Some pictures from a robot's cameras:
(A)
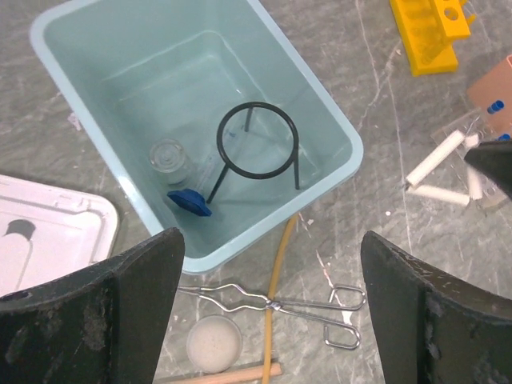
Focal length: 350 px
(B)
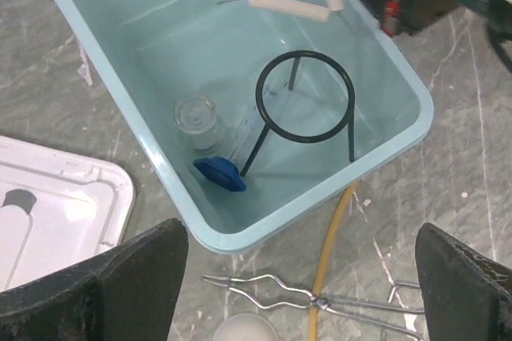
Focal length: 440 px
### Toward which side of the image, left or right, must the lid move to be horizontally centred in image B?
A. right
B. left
A

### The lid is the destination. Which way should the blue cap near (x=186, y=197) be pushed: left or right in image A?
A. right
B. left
B

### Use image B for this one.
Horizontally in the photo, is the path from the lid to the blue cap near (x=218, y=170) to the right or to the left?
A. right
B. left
A

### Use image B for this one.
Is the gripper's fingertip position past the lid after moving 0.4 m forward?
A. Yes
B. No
A

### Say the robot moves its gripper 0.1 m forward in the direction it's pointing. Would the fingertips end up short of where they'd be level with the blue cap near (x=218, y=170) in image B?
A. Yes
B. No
A

